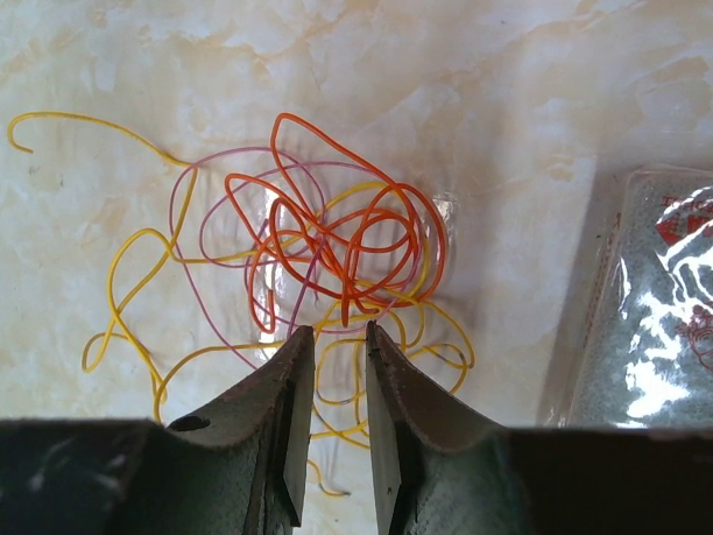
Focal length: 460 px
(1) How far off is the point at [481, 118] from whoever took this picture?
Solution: 164mm
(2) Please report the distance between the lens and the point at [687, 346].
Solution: 126mm
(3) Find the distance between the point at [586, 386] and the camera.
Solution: 138mm
